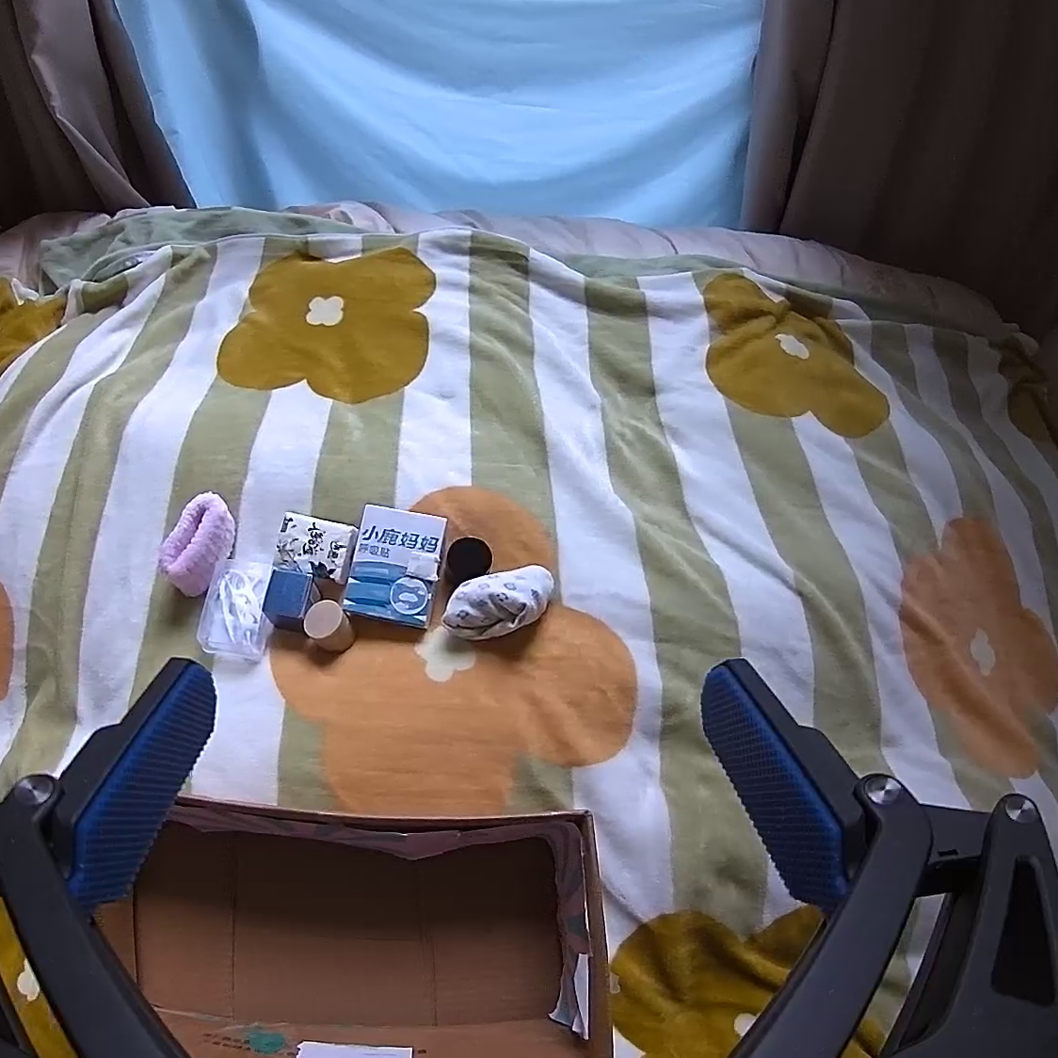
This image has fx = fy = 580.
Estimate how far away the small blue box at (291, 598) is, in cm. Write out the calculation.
True span ≈ 4.5 cm
Opposite edges: (283, 628), (299, 571)
Span in pixels = √((299 - 283)² + (628 - 571)²) = 59 px
Depth = focal length × true span / span in pixels = 580 × 4.5 / 59 = 44.2 cm
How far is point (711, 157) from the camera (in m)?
0.80
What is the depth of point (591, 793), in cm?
34.5
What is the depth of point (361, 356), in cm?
58.0
